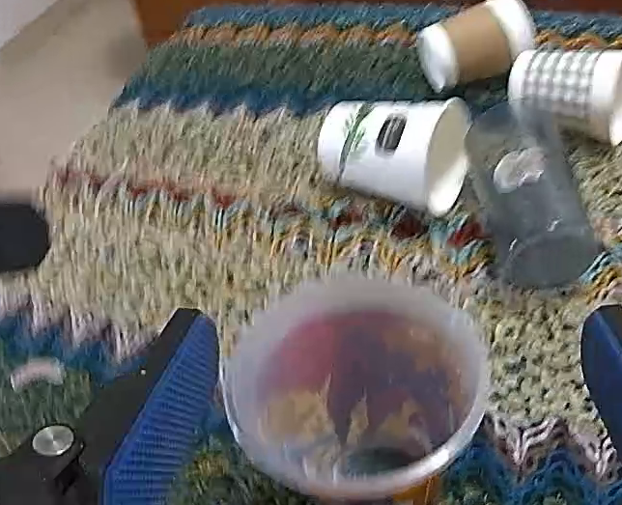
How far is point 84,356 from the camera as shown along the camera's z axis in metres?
0.365

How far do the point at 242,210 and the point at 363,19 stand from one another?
0.297 m

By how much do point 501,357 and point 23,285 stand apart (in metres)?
0.339

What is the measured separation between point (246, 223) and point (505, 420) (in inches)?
8.53

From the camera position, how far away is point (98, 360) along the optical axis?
36.2 cm

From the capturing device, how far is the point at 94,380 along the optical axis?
351 mm

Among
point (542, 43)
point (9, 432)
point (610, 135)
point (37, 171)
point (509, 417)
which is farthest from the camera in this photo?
point (37, 171)

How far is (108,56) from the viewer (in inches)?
82.86

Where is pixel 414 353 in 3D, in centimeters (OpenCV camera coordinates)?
(4.1, 4.2, 23.7)

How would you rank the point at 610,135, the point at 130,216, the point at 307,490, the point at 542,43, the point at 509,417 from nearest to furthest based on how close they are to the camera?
the point at 307,490 < the point at 509,417 < the point at 610,135 < the point at 130,216 < the point at 542,43

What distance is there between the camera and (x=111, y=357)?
361 mm

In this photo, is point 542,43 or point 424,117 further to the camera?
point 542,43

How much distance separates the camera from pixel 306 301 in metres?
0.229

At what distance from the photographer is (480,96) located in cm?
47.0

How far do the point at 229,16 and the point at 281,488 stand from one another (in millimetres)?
546

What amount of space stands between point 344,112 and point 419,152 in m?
0.070

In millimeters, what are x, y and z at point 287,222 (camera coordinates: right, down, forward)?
(-16, -20, 403)

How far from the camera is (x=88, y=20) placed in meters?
2.399

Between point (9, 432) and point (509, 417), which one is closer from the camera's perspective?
point (509, 417)

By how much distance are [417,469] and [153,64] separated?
21.70 inches

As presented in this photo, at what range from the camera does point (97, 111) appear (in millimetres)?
1834

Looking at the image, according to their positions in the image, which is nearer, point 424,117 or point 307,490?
point 307,490

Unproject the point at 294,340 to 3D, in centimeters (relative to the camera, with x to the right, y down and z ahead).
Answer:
(-0.7, 3.5, 23.3)
